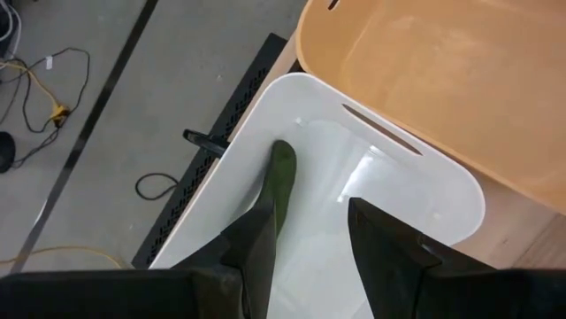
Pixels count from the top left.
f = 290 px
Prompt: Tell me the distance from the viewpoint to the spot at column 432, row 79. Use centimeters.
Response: 21.9 centimeters.

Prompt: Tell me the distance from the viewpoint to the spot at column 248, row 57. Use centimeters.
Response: 120.5 centimeters.

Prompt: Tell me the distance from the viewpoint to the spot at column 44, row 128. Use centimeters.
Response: 162.4 centimeters.

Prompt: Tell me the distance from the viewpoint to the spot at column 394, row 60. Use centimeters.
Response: 22.9 centimeters.

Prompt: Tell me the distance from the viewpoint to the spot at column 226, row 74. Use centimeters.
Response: 123.7 centimeters.

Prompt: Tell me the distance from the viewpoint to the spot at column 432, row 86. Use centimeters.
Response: 21.8 centimeters.

